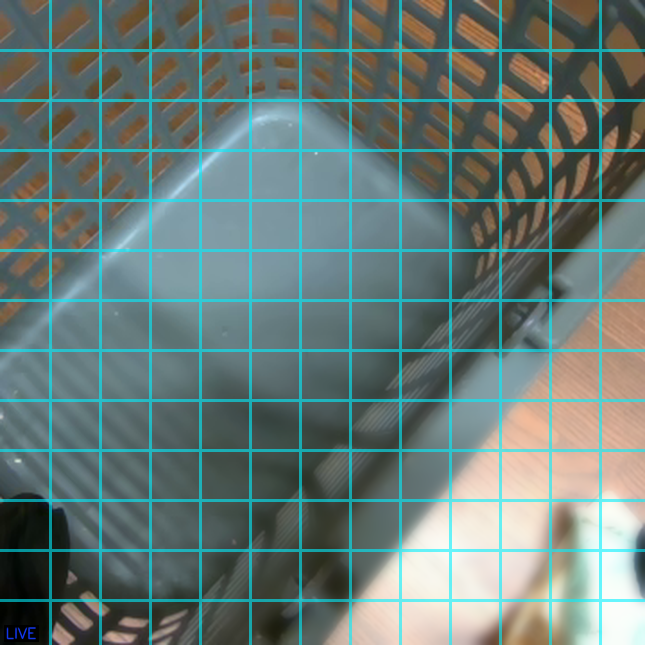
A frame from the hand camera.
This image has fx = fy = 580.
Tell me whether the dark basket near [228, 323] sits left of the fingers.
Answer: Yep
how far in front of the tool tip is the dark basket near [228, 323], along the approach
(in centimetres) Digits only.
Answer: 32.2
